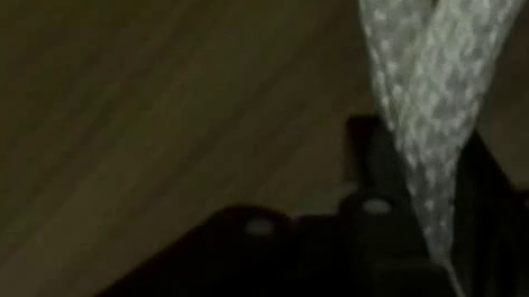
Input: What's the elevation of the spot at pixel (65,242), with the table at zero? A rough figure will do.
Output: 0 inches
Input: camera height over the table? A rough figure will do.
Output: 8 inches
